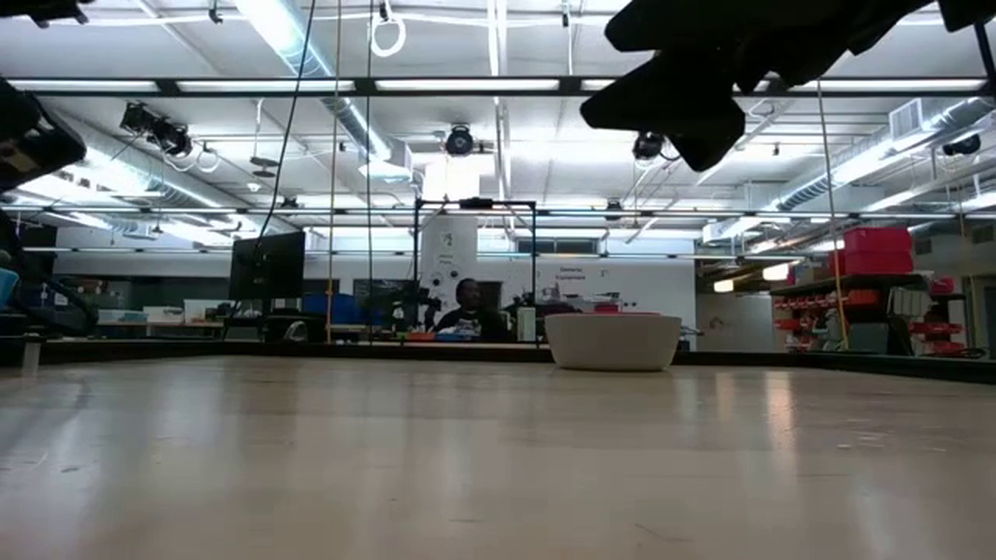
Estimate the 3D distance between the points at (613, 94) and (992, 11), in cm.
19.0
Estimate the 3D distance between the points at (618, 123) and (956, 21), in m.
0.190
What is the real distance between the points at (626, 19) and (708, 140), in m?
0.096
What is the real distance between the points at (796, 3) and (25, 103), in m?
0.327
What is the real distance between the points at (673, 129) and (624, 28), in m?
0.069
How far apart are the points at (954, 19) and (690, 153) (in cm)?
13.7
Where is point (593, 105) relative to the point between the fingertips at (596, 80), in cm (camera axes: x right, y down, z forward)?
0.3, 0.2, 2.1
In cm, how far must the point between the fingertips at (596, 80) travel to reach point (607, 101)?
2.4
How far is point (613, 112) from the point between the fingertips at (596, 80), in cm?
2.4
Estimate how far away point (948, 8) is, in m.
0.254
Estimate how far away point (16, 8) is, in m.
0.244
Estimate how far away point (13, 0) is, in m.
0.231
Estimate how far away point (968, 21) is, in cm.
24.9
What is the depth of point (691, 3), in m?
0.171
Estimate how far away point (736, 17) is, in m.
0.168
